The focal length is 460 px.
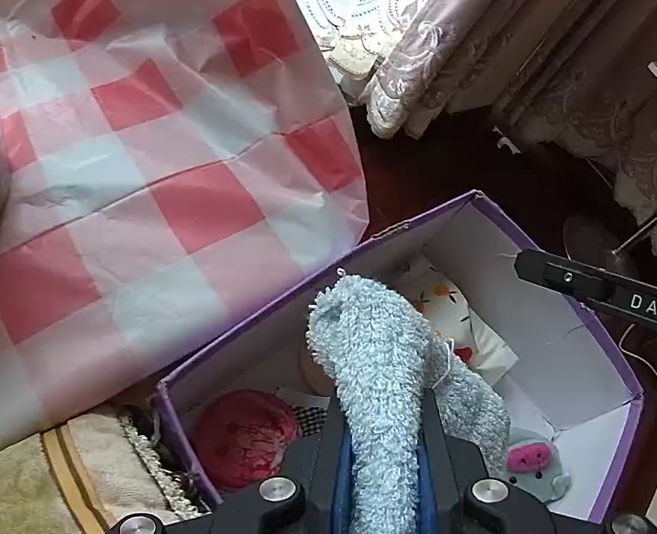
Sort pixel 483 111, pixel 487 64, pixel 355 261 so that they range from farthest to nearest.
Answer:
pixel 483 111 > pixel 487 64 > pixel 355 261

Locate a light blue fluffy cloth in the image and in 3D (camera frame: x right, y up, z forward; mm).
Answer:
(378, 360), at (11, -22, 104)

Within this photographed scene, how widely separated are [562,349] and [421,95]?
90.6 centimetres

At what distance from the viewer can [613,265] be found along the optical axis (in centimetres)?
140.2

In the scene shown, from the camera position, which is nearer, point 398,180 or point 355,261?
point 355,261

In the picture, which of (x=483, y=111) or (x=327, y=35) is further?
(x=483, y=111)

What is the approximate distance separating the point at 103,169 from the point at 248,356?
5.96 inches

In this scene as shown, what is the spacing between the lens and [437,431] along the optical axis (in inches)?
3.72

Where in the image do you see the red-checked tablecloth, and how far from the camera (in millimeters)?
(147, 120), 295 millimeters

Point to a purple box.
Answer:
(580, 352)

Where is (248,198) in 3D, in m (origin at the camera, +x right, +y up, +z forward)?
(-0.051, 0.044, 0.290)

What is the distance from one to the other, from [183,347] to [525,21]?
1318 mm

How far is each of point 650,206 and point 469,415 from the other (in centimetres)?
186.1

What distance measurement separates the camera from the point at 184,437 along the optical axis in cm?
19.4

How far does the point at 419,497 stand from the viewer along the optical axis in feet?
0.27

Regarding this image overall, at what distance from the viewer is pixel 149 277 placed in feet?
0.79

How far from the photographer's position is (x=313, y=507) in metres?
0.07

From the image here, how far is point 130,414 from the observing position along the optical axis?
0.21 m

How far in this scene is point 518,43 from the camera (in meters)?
1.23

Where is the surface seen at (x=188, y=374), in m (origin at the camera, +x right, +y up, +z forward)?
(-0.072, -0.054, 0.224)
